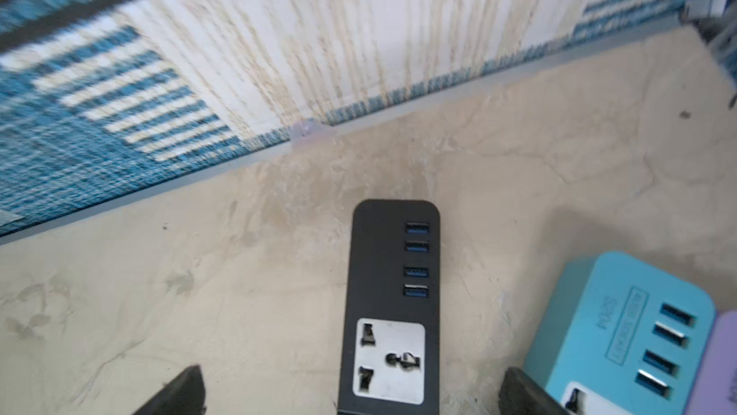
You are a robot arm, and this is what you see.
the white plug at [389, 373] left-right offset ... 1.7 centimeters to the right
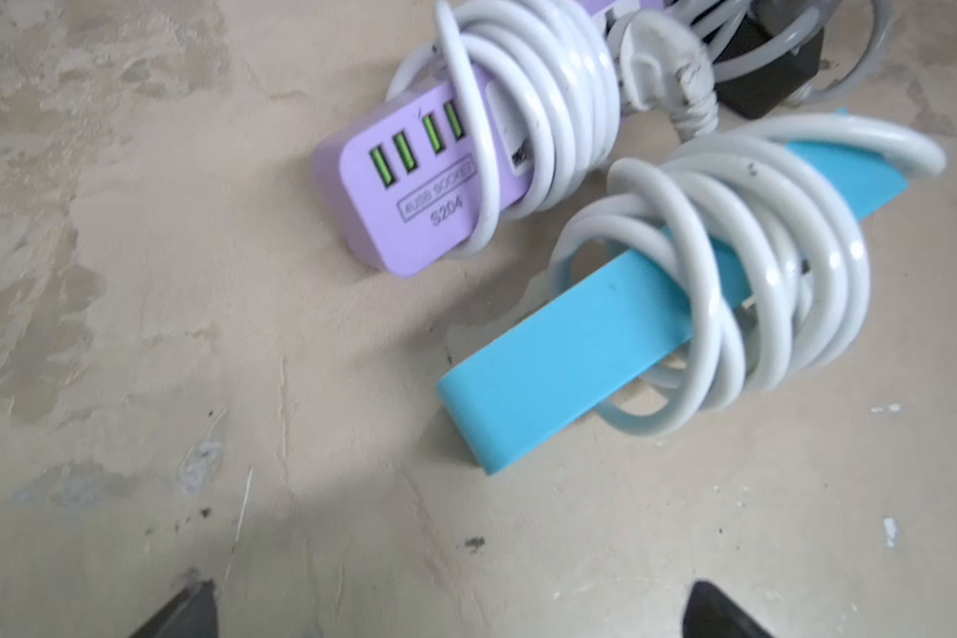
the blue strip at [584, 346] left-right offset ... 3.8 centimeters to the right
